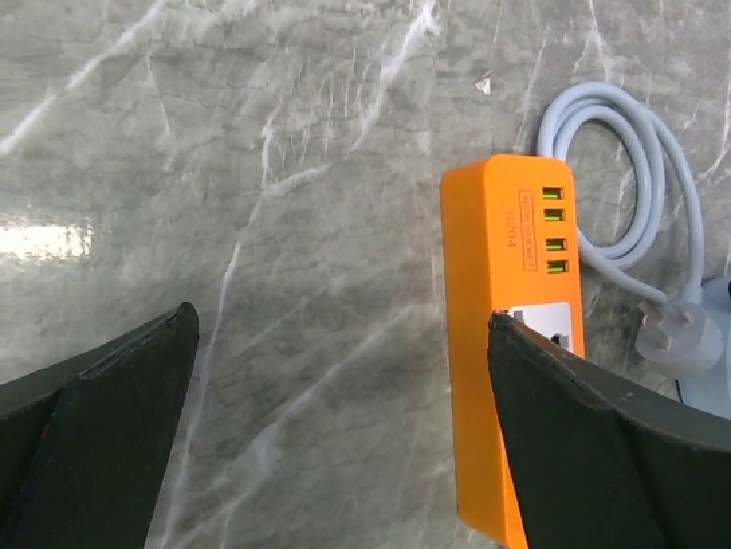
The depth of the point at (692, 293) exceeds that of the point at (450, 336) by 0.038 m.
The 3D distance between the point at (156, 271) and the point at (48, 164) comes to 0.047 m.
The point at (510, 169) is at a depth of 0.211 m.
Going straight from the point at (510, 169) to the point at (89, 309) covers 0.163 m.
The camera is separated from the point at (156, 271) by 0.177 m.
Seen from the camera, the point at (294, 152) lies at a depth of 0.201 m.
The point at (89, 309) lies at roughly 0.168 m from the camera.
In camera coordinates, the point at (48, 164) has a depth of 0.164 m.
